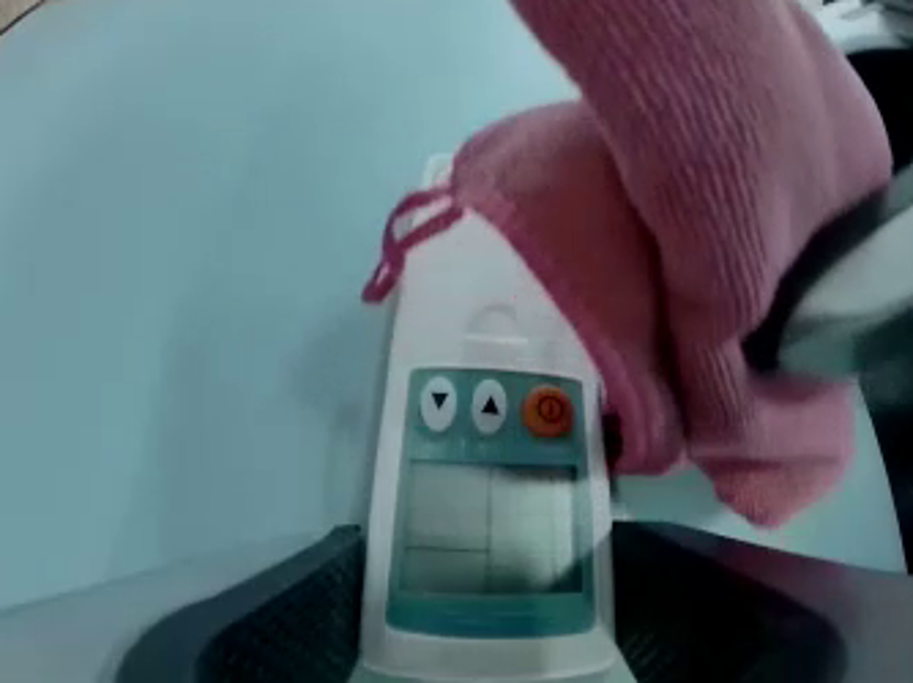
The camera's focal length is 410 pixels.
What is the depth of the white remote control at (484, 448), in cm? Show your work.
True size ≈ 5.8 cm
Edge pixels: (375, 448), (605, 448)
Size in pixels = 605 − 375 = 230 px
Depth = focal length × true size ÷ size in pixels = 410 × 5.8 ÷ 230 = 10.3 cm
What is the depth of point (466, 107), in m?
0.194
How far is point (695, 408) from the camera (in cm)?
9.0
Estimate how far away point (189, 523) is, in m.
0.096
